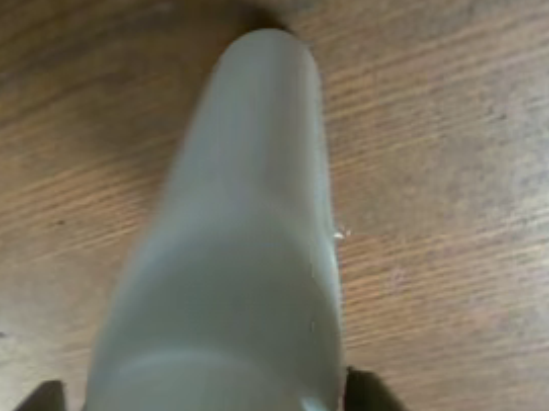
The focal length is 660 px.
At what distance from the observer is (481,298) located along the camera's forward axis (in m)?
0.187

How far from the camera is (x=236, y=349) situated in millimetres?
78

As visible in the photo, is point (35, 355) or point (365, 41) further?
point (35, 355)

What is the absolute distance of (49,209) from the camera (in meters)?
0.180

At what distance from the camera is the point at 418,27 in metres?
0.153

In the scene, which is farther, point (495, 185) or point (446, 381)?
point (446, 381)

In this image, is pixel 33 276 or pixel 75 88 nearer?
pixel 75 88

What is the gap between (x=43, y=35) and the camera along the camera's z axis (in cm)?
15.7

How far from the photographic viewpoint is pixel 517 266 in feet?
0.595

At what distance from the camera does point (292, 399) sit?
0.257ft

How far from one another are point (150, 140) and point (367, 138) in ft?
0.180

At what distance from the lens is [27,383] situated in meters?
0.213

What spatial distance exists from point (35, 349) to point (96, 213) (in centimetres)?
5.7

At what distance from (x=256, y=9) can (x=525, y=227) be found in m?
0.087

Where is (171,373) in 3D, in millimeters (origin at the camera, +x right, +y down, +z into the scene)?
(-12, 19, 76)

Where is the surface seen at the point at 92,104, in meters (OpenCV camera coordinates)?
(-0.047, -0.026, 0.165)
